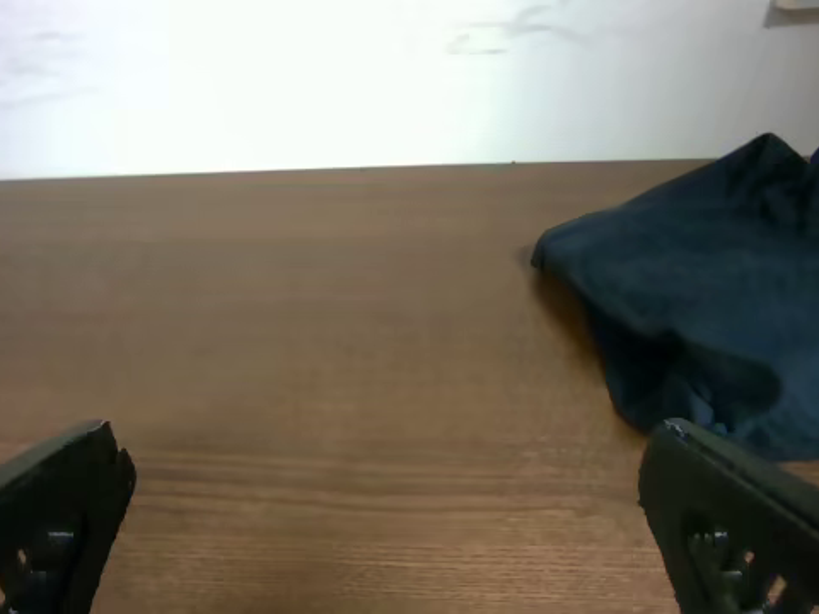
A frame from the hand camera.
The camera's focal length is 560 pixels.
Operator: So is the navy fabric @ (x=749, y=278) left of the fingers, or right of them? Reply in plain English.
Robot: From what I can see, right.
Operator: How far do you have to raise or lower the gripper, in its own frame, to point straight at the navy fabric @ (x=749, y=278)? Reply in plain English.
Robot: Move 0.041 m down.
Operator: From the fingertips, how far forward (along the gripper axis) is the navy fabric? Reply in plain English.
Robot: About 0.210 m, forward only.
